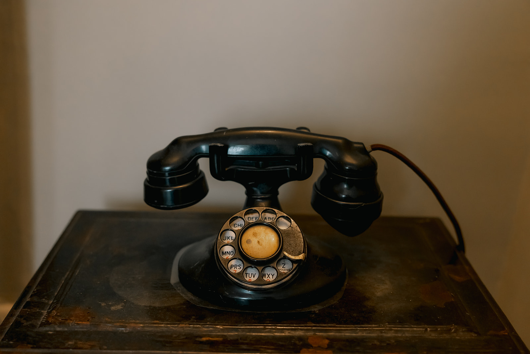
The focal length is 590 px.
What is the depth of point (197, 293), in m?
0.493
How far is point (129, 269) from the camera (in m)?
0.538
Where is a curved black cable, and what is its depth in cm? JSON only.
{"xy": [429, 185], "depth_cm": 55.9}
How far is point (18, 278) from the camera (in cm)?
72.2
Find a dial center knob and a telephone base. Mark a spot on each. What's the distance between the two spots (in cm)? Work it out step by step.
Dial center knob: at (260, 242), depth: about 48.6 cm
Telephone base: at (275, 299), depth: about 47.6 cm
Gap across the image: about 4.7 cm
Depth gap = 48.6 - 47.6 = 1.0 cm
Distance = sqrt(gap across the image^2 + depth gap^2) = sqrt(4.7^2 + 1.0^2) = 4.8 cm
